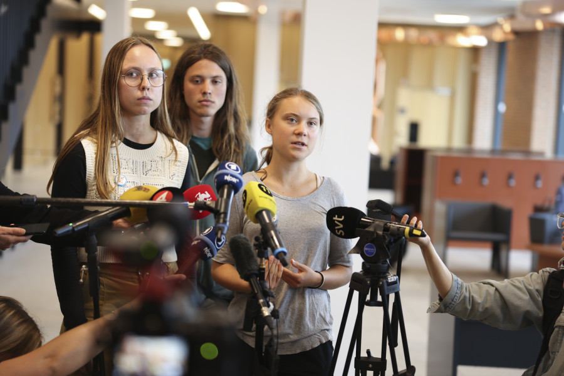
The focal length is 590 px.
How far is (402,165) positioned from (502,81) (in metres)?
6.28

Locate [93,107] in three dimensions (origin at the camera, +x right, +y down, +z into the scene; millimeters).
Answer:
(-633, -270, 1979)

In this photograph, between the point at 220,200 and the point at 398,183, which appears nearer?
the point at 220,200

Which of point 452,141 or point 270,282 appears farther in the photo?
point 452,141

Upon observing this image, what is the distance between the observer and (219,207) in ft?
4.23

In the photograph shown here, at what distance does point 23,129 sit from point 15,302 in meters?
15.8

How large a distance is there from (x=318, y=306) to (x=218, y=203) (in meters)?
0.75

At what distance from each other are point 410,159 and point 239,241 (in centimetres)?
946

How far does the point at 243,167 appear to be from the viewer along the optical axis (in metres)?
2.60

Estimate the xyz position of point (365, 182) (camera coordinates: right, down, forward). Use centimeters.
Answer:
(43, -3, 301)

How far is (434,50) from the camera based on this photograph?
53.0 feet

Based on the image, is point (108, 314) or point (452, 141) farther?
point (452, 141)

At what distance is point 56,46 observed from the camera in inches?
709

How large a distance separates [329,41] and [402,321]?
1.75 m

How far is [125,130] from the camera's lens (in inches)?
74.7

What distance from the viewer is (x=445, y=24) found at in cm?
1551

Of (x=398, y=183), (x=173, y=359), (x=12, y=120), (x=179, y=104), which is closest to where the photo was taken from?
(x=173, y=359)

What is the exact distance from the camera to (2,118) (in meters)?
6.70

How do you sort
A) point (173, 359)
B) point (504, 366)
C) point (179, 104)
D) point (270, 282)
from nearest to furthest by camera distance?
point (173, 359), point (270, 282), point (179, 104), point (504, 366)

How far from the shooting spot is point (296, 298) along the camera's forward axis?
6.23 ft

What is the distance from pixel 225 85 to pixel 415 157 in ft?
27.5

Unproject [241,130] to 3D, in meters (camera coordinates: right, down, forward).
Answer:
(-0.18, -0.26, 2.62)

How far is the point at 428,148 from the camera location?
10578mm
